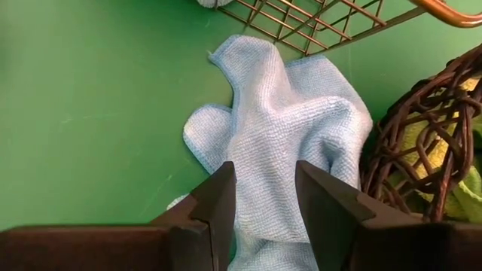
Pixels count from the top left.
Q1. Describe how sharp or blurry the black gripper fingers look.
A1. Slightly blurry

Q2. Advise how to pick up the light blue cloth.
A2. Pinch a raised fold of the cloth between the fingers and lift it gently.

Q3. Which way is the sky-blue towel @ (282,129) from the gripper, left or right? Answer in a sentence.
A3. That's right.

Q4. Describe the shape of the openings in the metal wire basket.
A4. The openings between the wires are four-sided, forming a grid.

